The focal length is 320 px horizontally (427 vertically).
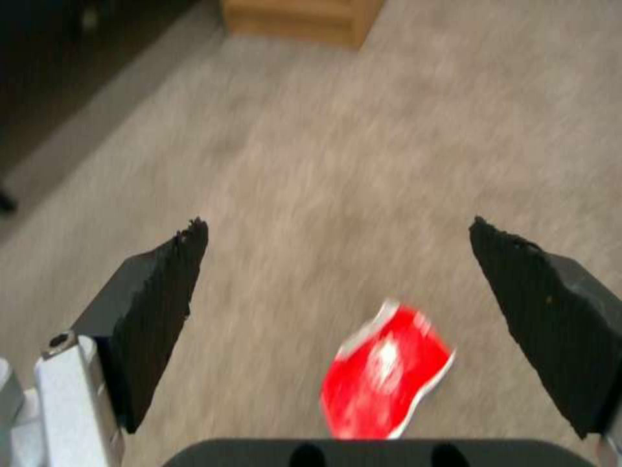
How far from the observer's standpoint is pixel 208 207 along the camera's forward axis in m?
0.580

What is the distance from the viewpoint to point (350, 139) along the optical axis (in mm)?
626

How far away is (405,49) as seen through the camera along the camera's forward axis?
76.0cm

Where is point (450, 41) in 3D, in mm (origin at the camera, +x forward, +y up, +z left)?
(757, 352, -329)

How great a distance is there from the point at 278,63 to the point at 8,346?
2.210ft

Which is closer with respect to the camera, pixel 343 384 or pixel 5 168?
pixel 343 384

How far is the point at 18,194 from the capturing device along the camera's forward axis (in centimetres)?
66.3

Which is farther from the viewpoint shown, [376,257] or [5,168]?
[5,168]

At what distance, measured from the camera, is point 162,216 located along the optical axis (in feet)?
1.910

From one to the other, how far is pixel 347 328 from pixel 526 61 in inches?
24.48

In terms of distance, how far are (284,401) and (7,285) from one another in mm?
527

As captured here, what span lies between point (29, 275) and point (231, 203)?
364 mm

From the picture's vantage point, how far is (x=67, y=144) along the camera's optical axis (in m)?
0.734

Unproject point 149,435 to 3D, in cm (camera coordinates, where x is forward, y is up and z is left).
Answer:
(39.0, -18.6, 20.4)

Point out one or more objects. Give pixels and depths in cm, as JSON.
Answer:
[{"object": "red packet", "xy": [382, 376], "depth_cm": 36.4}]

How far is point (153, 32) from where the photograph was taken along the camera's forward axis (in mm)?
982

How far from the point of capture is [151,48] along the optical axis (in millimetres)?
928
